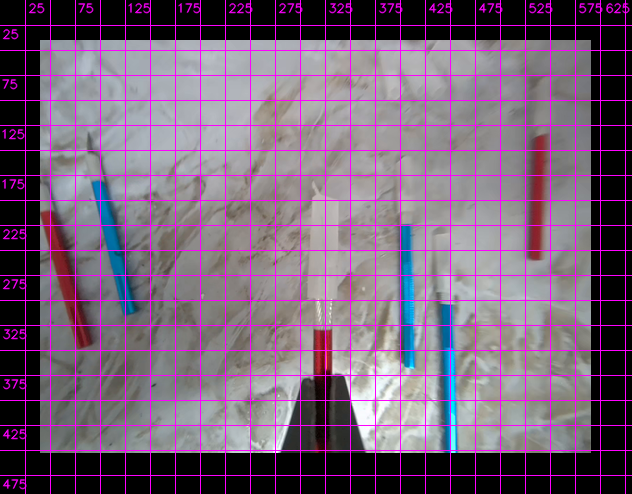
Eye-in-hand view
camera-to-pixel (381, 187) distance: 19 centimeters
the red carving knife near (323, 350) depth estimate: 9 centimeters
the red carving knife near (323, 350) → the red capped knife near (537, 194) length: 21 centimeters
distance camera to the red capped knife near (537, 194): 19 centimeters
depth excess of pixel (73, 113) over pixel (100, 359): 3 centimeters
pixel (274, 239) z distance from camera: 18 centimeters
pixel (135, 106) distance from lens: 19 centimeters
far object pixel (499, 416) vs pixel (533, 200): Pixel (533, 200)
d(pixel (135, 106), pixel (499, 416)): 35 centimeters
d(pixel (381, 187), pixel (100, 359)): 23 centimeters
